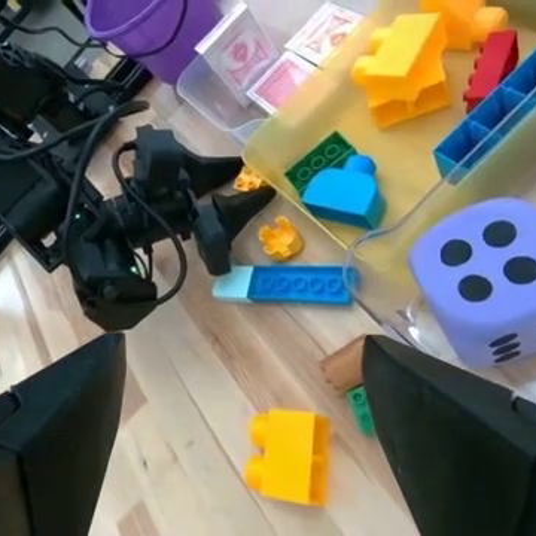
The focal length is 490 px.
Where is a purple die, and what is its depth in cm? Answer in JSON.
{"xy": [505, 283], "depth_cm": 26.8}
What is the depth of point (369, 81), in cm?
40.6
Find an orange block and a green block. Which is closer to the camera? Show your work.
Orange block: at (286, 474), depth ≈ 34.9 cm
Green block: at (326, 157), depth ≈ 44.6 cm
Comparison: 34.9 < 44.6
Closer to the camera: orange block
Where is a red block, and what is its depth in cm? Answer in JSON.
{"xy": [495, 61], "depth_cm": 37.4}
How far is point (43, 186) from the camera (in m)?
0.406
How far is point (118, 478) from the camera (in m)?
0.470
